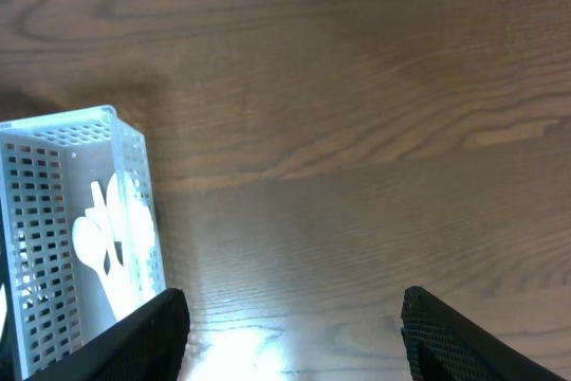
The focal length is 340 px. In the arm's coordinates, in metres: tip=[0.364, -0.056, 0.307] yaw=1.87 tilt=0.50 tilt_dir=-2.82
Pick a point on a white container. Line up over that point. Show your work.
White container: at (62, 151)
Spot straight below the gripper: (293, 236)
Offset right in the picture ≈ -0.280 m
Offset up in the picture ≈ 0.100 m
Picture right, in the arm's axes = (cos(yaw), sin(yaw)) = (cos(1.87), sin(1.87)) = (-0.295, 0.956)
Picture up, in the arm's axes = (-sin(yaw), cos(yaw)) = (-0.956, -0.295)
Move = offset right × picture right + offset up × picture up = -0.280 × (-0.295, 0.956) + 0.100 × (-0.956, -0.295) = (-0.013, -0.297) m
Target = tip + move = (0.364, -0.056) + (-0.013, -0.297) = (0.351, -0.353) m
Distance to move = √((-0.013)² + (-0.297)²) = 0.297 m
Lined up already (within 0.02 m)? 0.297 ≥ 0.02, so no
